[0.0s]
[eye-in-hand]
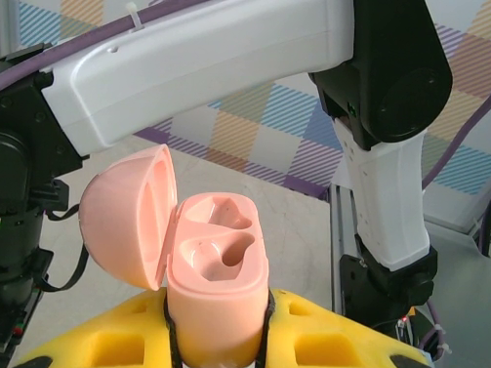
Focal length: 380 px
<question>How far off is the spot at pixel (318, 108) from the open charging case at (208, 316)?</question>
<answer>Close to 69.6 centimetres.</answer>
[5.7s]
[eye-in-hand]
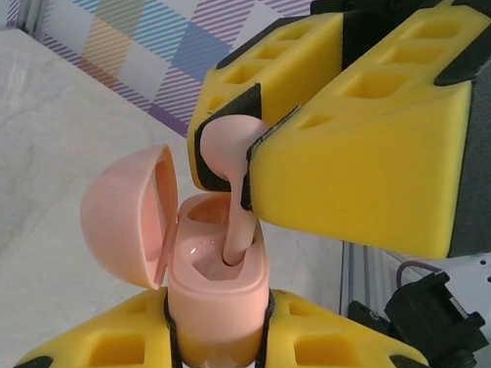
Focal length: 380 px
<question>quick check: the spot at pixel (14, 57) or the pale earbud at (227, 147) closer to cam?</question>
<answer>The pale earbud at (227, 147) sits closer.</answer>
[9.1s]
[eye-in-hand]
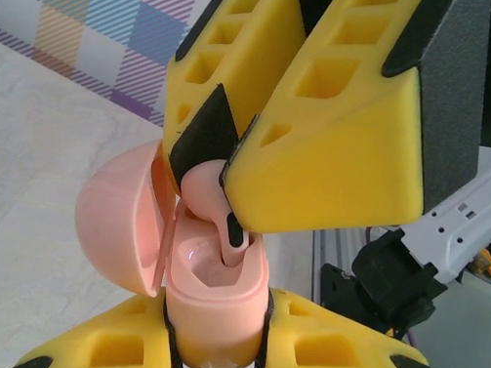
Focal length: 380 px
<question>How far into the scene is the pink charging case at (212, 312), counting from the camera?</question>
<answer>Maybe 6.9 centimetres.</answer>
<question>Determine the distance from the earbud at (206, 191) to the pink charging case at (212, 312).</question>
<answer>Around 2.4 centimetres, point to point.</answer>
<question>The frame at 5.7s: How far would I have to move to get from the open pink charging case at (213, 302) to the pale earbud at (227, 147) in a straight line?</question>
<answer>It's about 3.0 centimetres.</answer>
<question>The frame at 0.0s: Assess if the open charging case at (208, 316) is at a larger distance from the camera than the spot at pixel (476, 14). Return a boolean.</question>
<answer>false</answer>
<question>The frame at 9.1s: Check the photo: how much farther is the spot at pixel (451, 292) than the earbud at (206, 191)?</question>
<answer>Approximately 61.6 centimetres.</answer>
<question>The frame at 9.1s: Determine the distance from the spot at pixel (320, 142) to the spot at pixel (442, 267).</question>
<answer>~37.6 centimetres</answer>
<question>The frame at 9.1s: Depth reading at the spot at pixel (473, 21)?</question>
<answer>It's roughly 7.2 centimetres from the lens.</answer>
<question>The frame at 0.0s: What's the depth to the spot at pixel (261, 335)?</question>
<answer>7.5 centimetres from the camera.</answer>
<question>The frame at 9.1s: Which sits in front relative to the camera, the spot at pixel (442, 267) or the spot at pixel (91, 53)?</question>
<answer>Going with the spot at pixel (442, 267).</answer>
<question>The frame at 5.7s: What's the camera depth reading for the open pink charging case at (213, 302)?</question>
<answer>Approximately 6.7 centimetres.</answer>
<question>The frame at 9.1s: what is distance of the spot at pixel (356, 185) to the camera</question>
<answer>Somewhere near 7.3 centimetres.</answer>
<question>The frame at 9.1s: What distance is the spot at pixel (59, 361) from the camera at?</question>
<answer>Depth: 6.1 centimetres.</answer>
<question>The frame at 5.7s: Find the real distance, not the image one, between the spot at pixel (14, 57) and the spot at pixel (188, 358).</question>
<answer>Approximately 67.6 centimetres.</answer>
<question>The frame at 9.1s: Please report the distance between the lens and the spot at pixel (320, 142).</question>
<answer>Around 6.8 centimetres.</answer>
